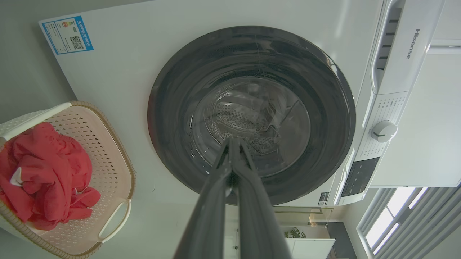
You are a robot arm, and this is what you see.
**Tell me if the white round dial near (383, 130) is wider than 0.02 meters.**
Yes

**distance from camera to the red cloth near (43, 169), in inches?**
About 12.8 inches

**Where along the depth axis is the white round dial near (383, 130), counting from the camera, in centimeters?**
About 43.4 centimeters

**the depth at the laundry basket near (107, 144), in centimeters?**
About 43.5 centimeters

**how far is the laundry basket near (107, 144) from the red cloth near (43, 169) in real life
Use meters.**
About 0.132 meters

